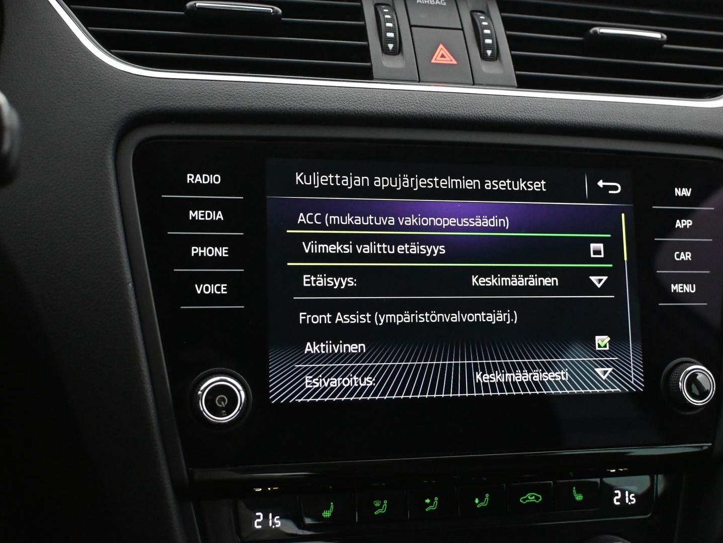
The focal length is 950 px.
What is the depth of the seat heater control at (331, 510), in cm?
41.8
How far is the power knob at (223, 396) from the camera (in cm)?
38.6
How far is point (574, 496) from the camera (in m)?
0.448
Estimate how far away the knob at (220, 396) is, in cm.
38.6
